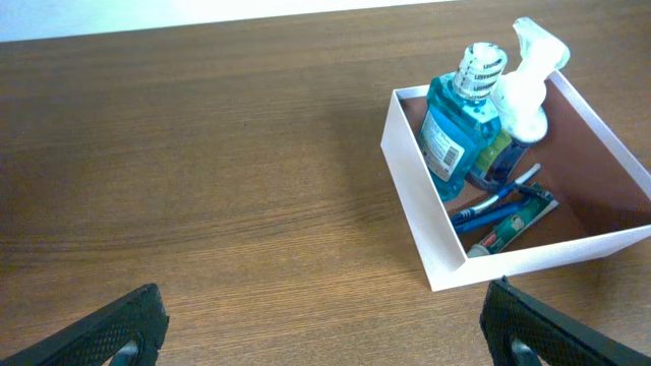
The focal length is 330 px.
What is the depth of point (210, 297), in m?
0.324
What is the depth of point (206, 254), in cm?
34.7
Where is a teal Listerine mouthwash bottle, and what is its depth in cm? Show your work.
Position in the image: (462, 126)
Opposite edges: (426, 112), (499, 129)
Span in the image = sqrt((499 - 426)**2 + (129 - 112)**2) = 75 px
Actual span ~ 7.0 cm
Depth = focal length * actual span / span in the image = 330 * 7.0 / 75 = 30.8 cm
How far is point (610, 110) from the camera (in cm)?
46.1
